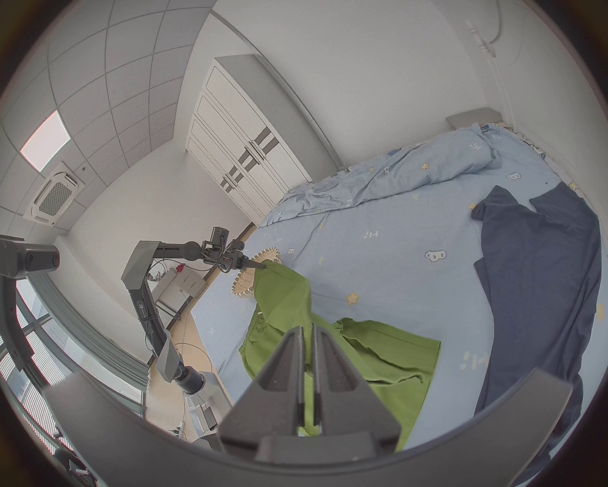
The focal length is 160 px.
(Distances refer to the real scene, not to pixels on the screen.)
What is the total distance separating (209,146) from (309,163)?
4.435 ft

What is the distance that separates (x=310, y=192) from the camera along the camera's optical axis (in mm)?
1069

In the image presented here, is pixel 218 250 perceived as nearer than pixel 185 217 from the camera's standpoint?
Yes

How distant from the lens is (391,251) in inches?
17.06

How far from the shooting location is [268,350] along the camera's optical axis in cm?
40.1

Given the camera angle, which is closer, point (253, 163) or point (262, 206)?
point (253, 163)

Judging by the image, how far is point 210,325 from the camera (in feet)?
2.441

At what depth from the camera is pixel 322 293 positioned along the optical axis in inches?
19.00

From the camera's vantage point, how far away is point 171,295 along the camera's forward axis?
261.5 cm

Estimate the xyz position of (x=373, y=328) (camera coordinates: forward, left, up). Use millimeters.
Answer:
(298, -144, -173)

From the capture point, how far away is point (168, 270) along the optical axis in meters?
2.456

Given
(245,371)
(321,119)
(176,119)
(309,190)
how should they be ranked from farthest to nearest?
1. (176,119)
2. (321,119)
3. (309,190)
4. (245,371)

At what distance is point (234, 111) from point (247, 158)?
1.678ft

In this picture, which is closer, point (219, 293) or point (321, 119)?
point (219, 293)

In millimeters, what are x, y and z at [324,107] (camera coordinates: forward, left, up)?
(1309, -210, 1331)

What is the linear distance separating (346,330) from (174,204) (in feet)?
12.312

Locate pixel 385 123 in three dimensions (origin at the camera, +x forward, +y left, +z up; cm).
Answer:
(116.9, -73.5, 106.9)

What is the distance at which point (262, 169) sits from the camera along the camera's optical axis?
5.392 ft

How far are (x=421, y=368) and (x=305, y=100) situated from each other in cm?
200.2

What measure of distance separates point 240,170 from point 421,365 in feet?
7.115

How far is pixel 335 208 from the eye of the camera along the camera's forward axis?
0.821 m

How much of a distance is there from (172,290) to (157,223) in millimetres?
1355

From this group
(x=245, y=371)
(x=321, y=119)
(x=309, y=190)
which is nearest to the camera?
(x=245, y=371)
